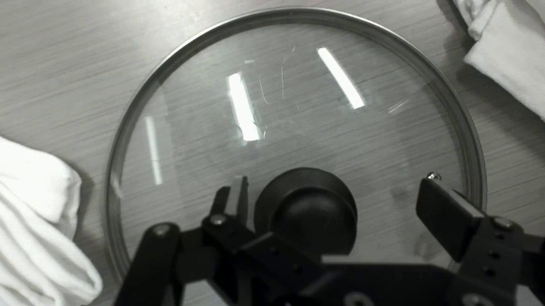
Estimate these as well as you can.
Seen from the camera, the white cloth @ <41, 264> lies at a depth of 0.18 m.
